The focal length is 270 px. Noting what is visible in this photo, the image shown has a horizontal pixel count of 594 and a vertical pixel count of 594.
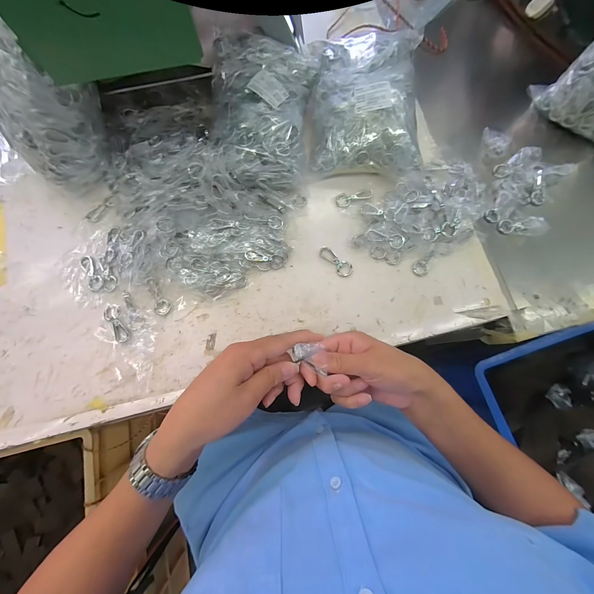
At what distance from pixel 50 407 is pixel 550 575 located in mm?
514

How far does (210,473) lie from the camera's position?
1.323ft

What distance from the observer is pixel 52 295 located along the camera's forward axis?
378 millimetres

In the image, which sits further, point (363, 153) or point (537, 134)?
point (537, 134)

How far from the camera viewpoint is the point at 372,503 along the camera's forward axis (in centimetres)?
23.9

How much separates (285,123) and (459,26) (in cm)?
68.8

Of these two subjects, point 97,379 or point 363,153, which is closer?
point 97,379

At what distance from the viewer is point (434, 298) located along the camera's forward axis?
1.301ft

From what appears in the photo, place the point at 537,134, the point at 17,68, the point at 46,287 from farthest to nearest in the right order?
the point at 537,134 → the point at 46,287 → the point at 17,68

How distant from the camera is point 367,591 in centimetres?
17.8

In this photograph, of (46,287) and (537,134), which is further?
(537,134)

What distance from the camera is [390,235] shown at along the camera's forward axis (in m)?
0.394

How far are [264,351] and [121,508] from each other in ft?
0.686

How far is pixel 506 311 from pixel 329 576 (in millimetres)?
389

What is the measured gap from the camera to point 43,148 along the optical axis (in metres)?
0.348

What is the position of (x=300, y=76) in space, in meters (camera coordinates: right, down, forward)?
(0.006, -0.338, 0.411)

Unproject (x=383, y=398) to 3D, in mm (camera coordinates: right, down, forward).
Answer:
(99, 116, 308)

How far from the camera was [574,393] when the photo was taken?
1.955 ft

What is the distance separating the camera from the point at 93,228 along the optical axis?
398 mm

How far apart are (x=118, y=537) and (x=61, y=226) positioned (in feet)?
1.350

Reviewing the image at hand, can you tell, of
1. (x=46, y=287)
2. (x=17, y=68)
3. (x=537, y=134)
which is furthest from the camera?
(x=537, y=134)

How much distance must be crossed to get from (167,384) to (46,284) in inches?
8.97

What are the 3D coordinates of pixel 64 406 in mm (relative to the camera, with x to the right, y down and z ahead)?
(-293, 138, 339)
